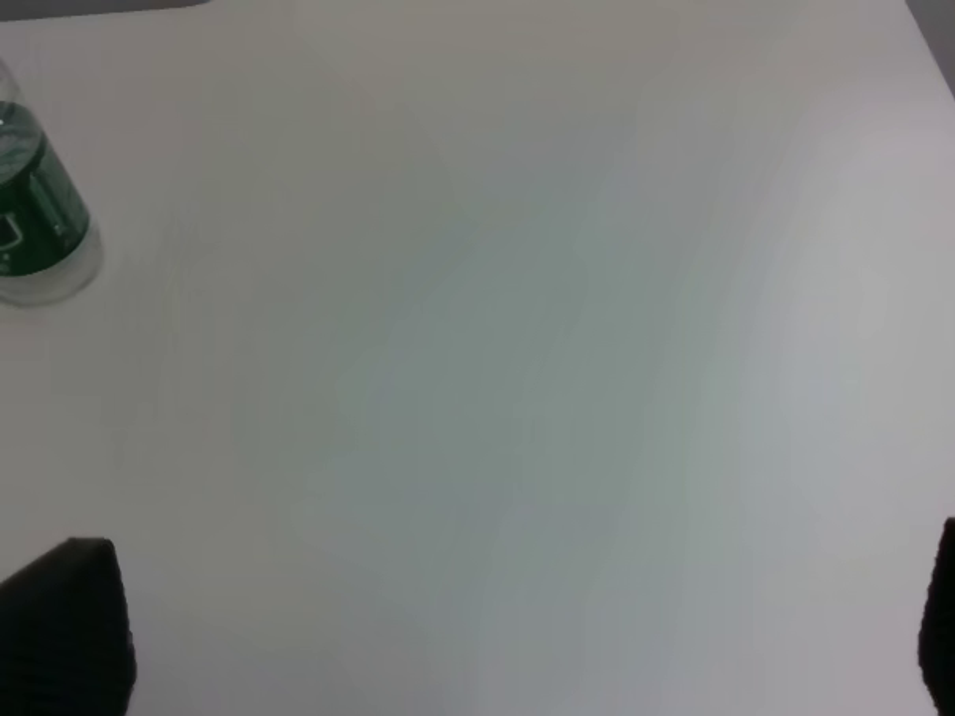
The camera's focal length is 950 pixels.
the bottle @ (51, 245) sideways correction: left by 17.5 centimetres
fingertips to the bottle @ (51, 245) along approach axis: 26.0 centimetres
